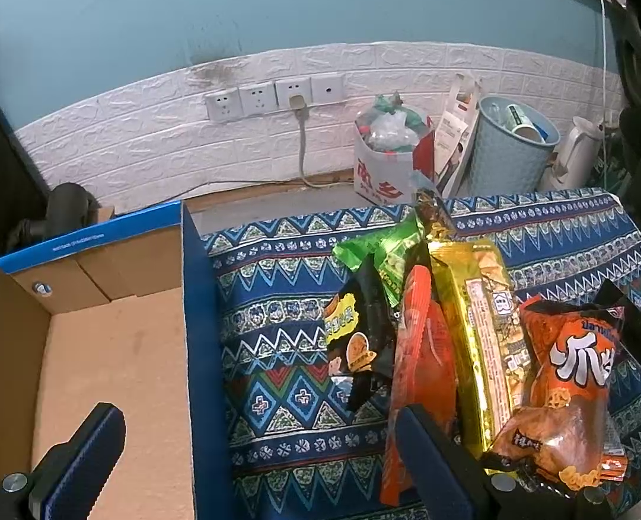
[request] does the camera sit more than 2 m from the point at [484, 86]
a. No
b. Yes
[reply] a
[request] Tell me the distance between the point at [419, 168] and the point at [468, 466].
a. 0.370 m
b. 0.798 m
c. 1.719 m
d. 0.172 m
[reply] b
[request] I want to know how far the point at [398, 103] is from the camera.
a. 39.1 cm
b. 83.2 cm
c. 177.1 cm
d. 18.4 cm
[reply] b
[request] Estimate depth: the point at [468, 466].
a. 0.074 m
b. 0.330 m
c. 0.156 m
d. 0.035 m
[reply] a
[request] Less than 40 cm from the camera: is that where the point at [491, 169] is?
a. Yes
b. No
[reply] b
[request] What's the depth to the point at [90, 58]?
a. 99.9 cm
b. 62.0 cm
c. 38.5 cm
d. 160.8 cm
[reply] b
